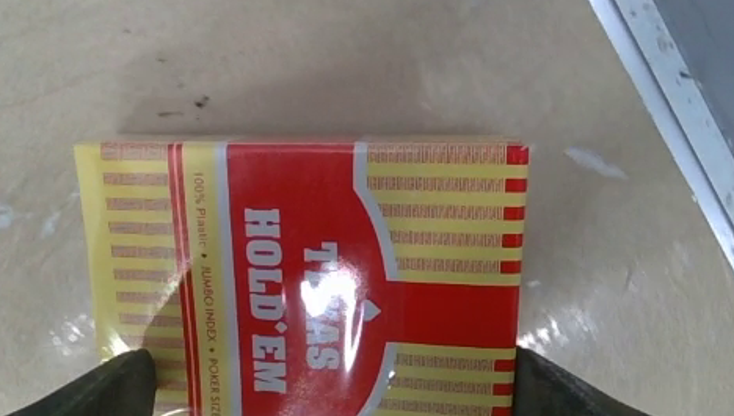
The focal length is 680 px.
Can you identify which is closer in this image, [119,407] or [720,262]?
[119,407]

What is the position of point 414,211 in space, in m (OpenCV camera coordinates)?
(0.009, 0.001, 0.129)

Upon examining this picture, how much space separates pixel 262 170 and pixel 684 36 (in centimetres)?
10.0

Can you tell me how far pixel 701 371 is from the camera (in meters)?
0.17

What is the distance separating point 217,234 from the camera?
0.14 m

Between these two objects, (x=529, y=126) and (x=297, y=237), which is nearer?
(x=297, y=237)

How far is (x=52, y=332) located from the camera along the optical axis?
16.7 centimetres

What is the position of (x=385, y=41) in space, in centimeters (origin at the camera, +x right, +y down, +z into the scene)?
(0.4, -3.7, 15.7)

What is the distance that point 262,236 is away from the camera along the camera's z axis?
133 mm

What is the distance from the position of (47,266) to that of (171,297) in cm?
4.6

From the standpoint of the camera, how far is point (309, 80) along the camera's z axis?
0.16m

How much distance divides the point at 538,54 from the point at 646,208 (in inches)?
1.76

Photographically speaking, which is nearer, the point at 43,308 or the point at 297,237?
the point at 297,237

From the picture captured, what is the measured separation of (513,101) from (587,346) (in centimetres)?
6.4

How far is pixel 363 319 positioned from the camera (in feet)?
0.44

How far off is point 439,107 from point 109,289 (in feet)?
0.27

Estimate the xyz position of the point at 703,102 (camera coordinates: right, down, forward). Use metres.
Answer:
(0.077, -0.024, 0.163)

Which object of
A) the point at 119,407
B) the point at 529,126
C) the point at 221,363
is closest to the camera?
the point at 119,407

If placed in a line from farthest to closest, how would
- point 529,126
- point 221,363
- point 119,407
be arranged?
point 529,126, point 221,363, point 119,407

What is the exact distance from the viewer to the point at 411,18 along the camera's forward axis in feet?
0.51

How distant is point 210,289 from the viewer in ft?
0.45

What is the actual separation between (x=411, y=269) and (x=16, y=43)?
0.10 meters

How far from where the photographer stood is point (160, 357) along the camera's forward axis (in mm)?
141
